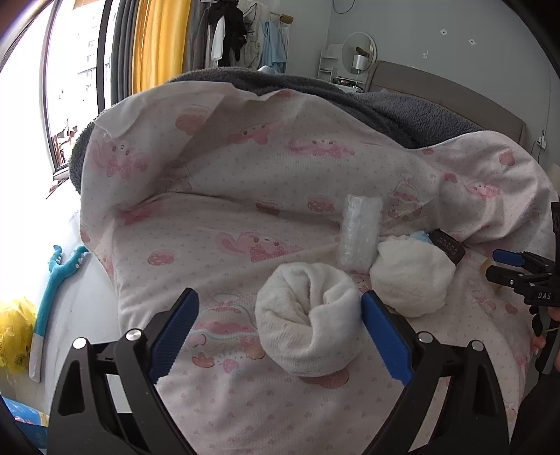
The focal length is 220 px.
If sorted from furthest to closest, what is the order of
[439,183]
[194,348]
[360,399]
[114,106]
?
1. [439,183]
2. [114,106]
3. [194,348]
4. [360,399]

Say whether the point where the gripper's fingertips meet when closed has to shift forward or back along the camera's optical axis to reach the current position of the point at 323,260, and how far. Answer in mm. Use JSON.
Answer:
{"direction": "forward", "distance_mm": 54}

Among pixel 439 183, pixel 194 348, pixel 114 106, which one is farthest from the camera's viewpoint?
pixel 439 183

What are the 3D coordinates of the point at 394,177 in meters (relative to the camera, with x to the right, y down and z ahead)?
(0.135, -0.064, 0.219)

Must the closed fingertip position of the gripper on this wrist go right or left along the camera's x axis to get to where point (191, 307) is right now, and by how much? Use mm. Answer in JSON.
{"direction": "left", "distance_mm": 46}

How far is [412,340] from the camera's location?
65 millimetres

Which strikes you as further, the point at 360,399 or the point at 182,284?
the point at 182,284

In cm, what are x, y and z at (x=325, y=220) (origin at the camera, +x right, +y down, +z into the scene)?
(5.4, -1.3, 24.2)

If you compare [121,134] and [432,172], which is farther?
[432,172]

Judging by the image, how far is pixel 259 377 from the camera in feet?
0.341

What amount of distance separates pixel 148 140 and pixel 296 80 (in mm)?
243

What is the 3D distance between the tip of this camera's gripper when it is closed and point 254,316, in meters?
0.027

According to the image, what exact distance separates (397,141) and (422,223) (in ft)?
0.534

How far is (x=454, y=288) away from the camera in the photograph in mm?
169

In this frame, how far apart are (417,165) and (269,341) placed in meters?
0.274

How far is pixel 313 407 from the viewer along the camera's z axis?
0.089 metres

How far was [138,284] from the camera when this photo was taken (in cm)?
15.4

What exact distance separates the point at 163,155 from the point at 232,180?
3.16 inches

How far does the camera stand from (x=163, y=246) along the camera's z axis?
185 millimetres

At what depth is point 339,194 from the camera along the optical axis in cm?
22.3

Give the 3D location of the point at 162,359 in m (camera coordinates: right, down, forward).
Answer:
(-0.046, 0.051, 0.066)

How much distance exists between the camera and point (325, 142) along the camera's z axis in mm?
236

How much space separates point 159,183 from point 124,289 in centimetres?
13.3

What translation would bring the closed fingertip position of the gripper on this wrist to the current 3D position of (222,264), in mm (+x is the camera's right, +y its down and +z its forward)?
(-45, -8, 40)

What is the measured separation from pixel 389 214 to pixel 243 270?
0.180 m

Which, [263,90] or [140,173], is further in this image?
[263,90]

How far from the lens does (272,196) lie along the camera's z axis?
23.3 centimetres
